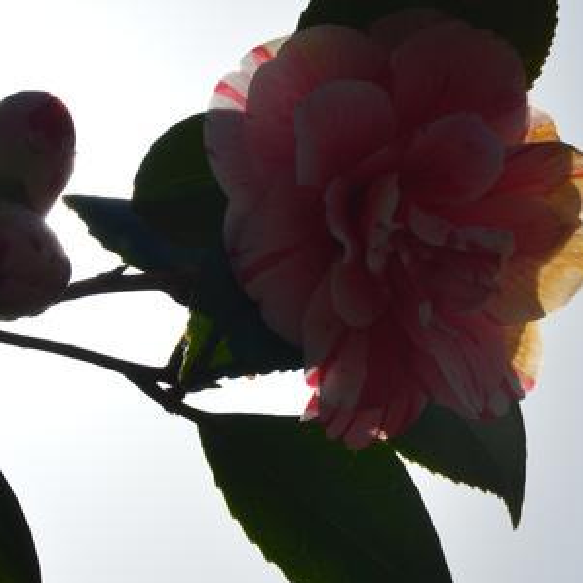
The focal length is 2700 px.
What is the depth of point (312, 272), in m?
0.579
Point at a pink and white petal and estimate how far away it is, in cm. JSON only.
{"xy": [310, 71], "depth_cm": 57.7}
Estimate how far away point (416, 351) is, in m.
0.588
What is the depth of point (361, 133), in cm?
57.7
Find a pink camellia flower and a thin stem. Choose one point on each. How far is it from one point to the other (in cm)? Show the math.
Pink camellia flower: at (400, 215), depth ≈ 57.9 cm
Thin stem: at (57, 348), depth ≈ 59.1 cm
Difference in the image plane ≈ 8.0 cm
Depth difference = 59.1 − 57.9 = 1.2 cm
Straight-line distance = √(difference in the image plane² + depth difference²) = √(8.0² + 1.2²) = 8.1 cm
